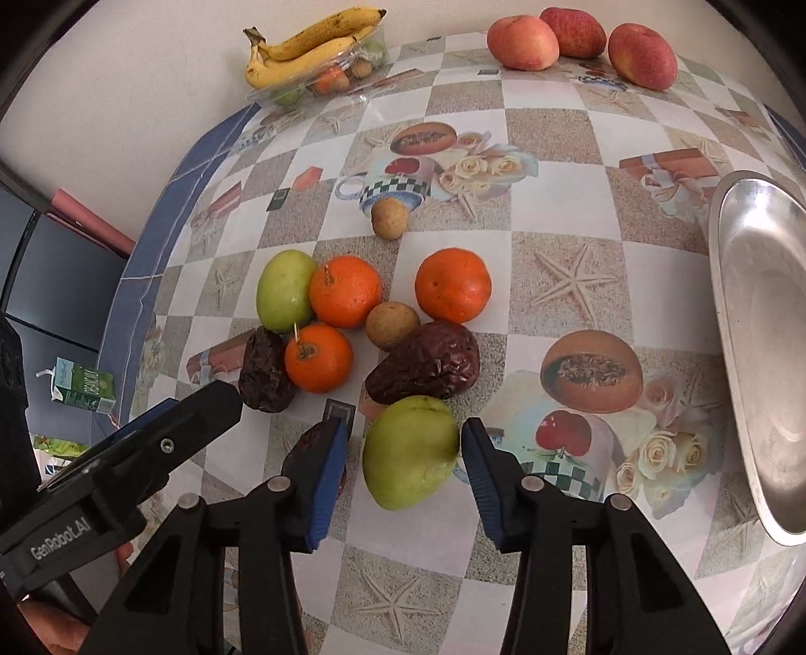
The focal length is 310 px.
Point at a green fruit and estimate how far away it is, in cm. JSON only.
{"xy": [412, 444], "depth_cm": 11.1}
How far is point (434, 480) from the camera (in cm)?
11.2
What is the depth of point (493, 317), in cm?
14.9
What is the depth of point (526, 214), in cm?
15.8
